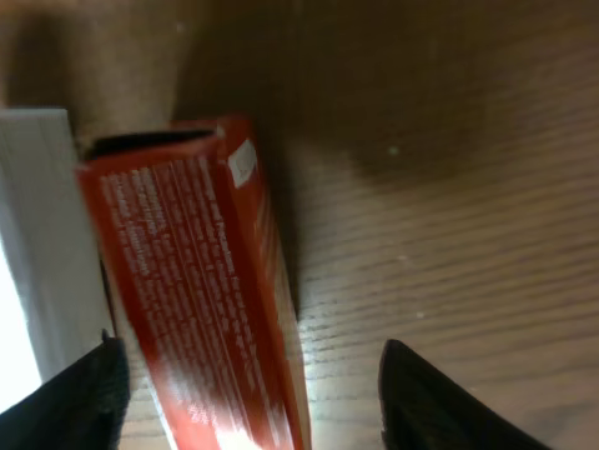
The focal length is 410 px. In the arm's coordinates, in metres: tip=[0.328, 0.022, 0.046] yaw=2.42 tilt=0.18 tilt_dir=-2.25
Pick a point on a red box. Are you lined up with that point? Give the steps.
Red box: at (172, 183)
Spot straight below the gripper: (252, 372)
Error right in the image ≈ -0.014 m
Error up in the image ≈ 0.046 m
Image right, in the arm's axes = (cos(yaw), sin(yaw)) = (cos(2.42), sin(2.42)) = (-0.751, 0.661)
Image up, in the arm's axes = (-sin(yaw), cos(yaw)) = (-0.661, -0.751)
Move = error right × image right + error up × image up = -0.014 × (-0.751, 0.661) + 0.046 × (-0.661, -0.751) = (-0.020, -0.044) m
Target = tip + move = (0.328, 0.022) + (-0.020, -0.044) = (0.308, -0.022) m
Distance to move = √((-0.020)² + (-0.044)²) = 0.048 m
Lined up (within 0.02 m)? 0.048 ≥ 0.02, so no
